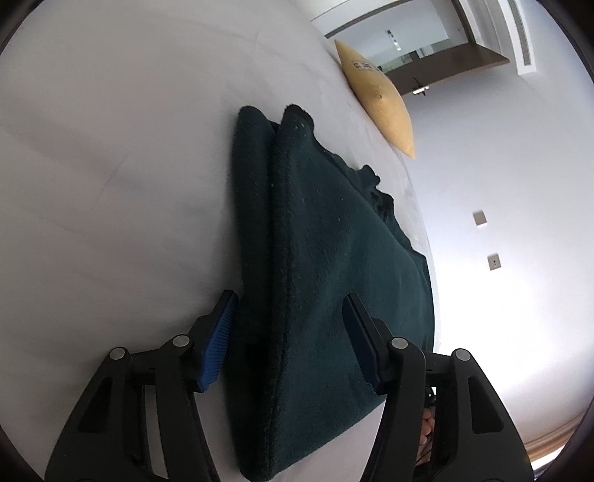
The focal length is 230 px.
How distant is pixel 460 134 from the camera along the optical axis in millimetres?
1617

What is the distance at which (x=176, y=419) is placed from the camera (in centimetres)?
4.3

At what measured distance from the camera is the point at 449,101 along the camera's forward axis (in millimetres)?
1674

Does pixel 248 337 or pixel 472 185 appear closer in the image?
pixel 248 337

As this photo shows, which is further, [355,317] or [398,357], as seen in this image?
[355,317]

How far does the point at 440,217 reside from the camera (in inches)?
67.12

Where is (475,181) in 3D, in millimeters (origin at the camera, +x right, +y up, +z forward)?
(1647, 547, 1486)

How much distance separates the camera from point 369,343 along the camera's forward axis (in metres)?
0.080

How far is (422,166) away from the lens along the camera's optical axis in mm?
1920

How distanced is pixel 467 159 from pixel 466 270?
1029 millimetres

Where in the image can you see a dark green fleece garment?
(327, 260)

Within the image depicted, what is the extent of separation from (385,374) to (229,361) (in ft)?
0.254

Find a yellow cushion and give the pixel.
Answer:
[379,100]

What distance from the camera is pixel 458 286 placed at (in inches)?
58.39

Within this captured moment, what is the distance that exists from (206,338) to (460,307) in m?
2.032

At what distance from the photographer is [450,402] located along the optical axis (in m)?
0.045

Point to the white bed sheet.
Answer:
[111,167]

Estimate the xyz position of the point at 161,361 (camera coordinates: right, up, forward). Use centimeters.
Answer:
(-4.4, -4.1, 6.2)

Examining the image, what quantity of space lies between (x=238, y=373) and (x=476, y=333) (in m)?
2.059

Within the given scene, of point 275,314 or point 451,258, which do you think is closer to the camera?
point 275,314
